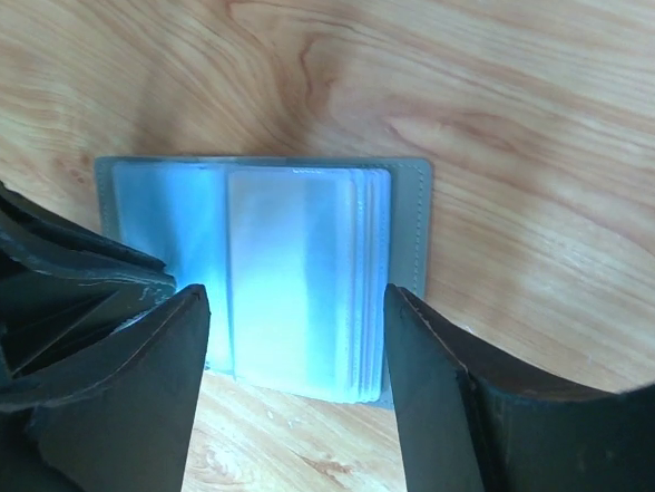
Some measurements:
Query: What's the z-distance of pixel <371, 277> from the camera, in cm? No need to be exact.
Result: 19
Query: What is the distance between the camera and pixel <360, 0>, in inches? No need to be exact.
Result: 7
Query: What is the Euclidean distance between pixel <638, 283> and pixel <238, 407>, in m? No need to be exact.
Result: 0.18
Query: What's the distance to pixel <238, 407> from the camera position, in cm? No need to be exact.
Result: 24
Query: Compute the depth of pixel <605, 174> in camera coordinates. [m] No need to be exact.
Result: 0.17
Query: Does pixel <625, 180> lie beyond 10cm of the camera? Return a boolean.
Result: true
